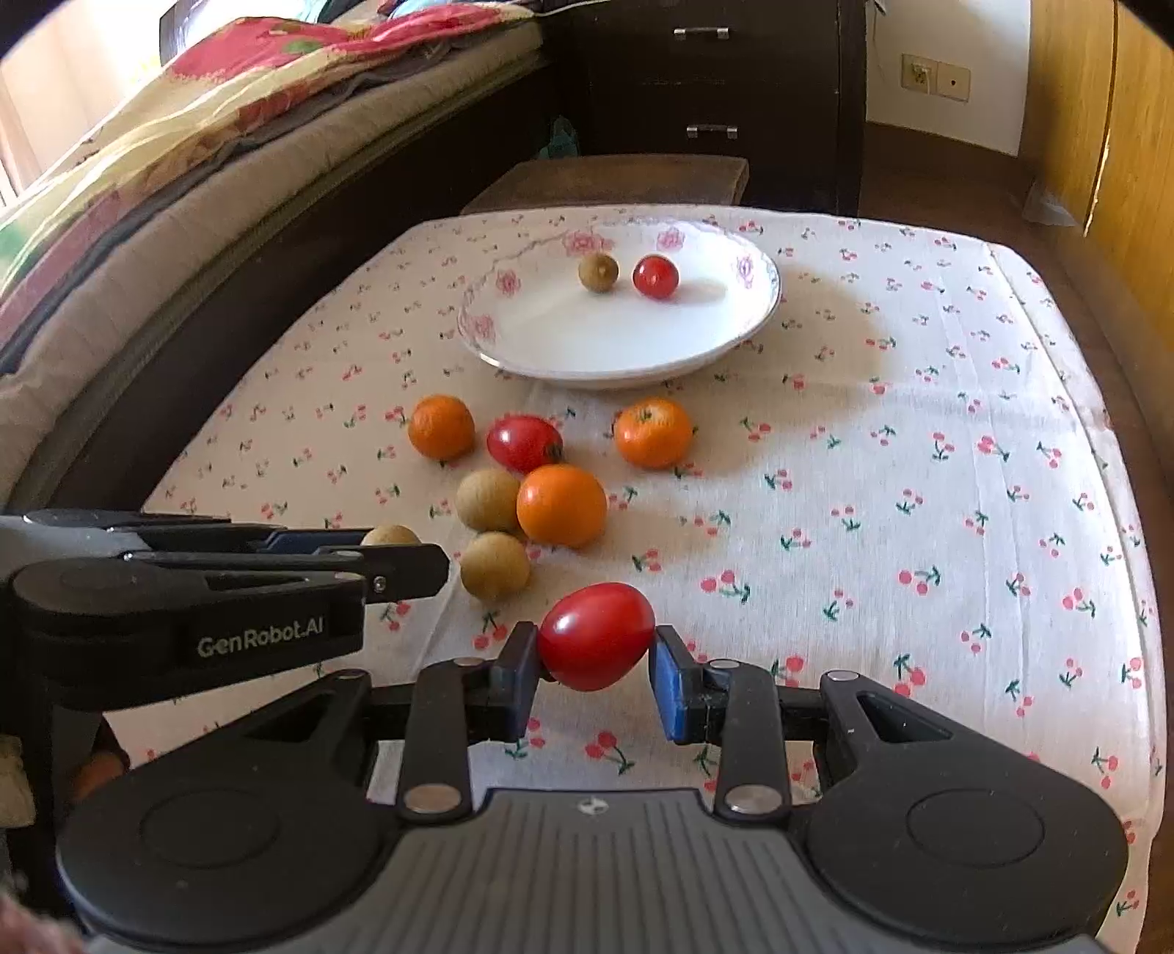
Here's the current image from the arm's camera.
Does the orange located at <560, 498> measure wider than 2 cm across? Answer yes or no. yes
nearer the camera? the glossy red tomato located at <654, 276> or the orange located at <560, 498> the orange
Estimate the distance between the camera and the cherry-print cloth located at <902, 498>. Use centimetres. 21.4 cm
